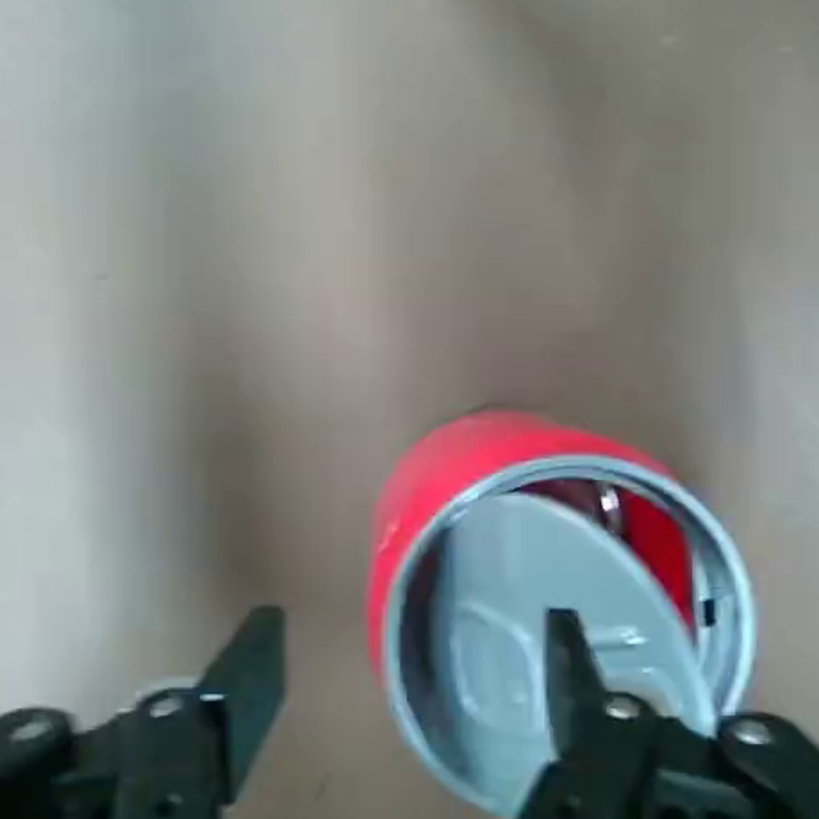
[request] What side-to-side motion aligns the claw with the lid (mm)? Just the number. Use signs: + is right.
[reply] 34
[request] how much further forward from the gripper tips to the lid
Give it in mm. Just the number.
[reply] 137
